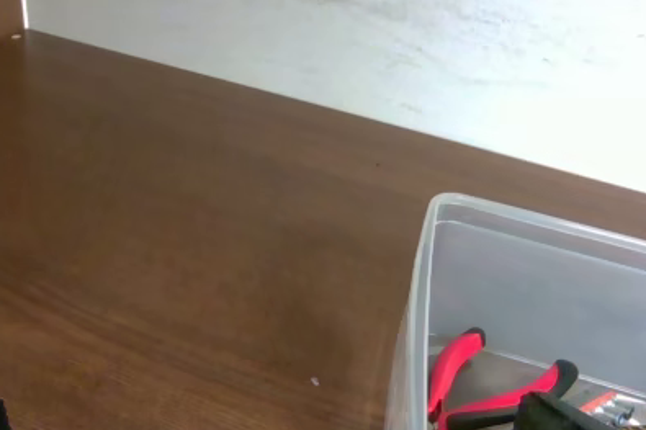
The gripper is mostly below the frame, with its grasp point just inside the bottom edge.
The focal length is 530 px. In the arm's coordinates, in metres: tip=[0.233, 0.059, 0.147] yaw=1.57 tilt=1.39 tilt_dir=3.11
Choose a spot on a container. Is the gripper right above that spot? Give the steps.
Container: pixel (592, 267)
Where the gripper would land: below the image
Error right in the image ~ 0.201 m
Error up in the image ~ 0.175 m
Image right, in the arm's axes = (cos(yaw), sin(yaw)) = (cos(1.57), sin(1.57)) = (0.001, 1.000)
Image up, in the arm's axes = (-sin(yaw), cos(yaw)) = (-1.000, 0.001)
Move = error right * image right + error up * image up = 0.201 * (0.001, 1.000) + 0.175 * (-1.000, 0.001) = (-0.175, 0.201) m
Target = tip + move = (0.233, 0.059) + (-0.175, 0.201) = (0.058, 0.260) m
Distance to move = sqrt((-0.175)**2 + 0.201**2) = 0.267 m
Lined up (within 0.02 m)? 0.267 >= 0.02, so no
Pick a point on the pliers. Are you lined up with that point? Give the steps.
Pliers: pixel (448, 367)
Where the gripper would land: below the image
Error right in the image ~ 0.130 m
Error up in the image ~ 0.148 m
Image right, in the arm's axes = (cos(yaw), sin(yaw)) = (cos(1.57), sin(1.57)) = (0.001, 1.000)
Image up, in the arm's axes = (-sin(yaw), cos(yaw)) = (-1.000, 0.001)
Move = error right * image right + error up * image up = 0.130 * (0.001, 1.000) + 0.148 * (-1.000, 0.001) = (-0.148, 0.130) m
Target = tip + move = (0.233, 0.059) + (-0.148, 0.130) = (0.085, 0.189) m
Distance to move = sqrt((-0.148)**2 + 0.130**2) = 0.197 m
Lined up (within 0.02 m)? 0.197 >= 0.02, so no
